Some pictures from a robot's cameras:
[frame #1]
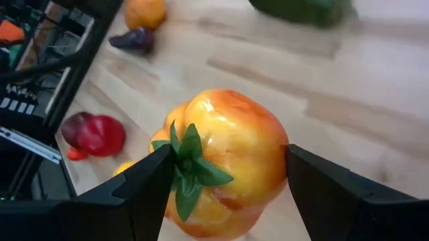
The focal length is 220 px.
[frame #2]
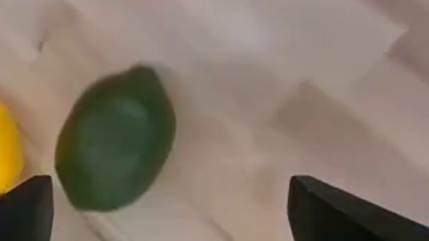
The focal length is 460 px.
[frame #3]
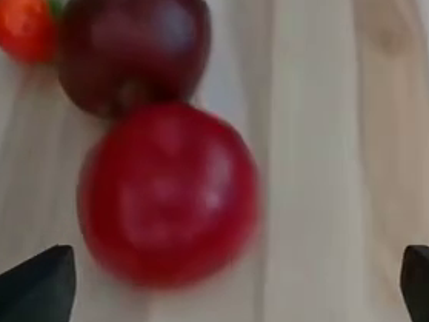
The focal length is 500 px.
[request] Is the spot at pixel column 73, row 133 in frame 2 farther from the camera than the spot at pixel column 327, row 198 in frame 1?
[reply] Yes.
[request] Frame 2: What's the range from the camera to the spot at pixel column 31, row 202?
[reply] 0.084 m.
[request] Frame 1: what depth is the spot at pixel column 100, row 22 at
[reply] 0.558 m.
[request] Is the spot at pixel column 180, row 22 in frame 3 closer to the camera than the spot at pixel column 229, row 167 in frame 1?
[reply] No.
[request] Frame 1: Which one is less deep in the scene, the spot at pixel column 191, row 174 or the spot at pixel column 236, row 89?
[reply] The spot at pixel column 191, row 174.
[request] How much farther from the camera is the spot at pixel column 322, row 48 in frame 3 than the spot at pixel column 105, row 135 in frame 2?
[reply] 0.075 m.
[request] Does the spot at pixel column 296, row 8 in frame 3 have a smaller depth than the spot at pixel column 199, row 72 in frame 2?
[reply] No.
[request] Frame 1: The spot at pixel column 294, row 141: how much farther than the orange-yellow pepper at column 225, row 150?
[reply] 0.102 m.
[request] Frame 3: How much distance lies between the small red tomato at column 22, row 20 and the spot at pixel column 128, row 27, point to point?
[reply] 0.063 m.
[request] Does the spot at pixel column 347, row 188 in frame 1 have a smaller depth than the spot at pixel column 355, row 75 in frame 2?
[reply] Yes.
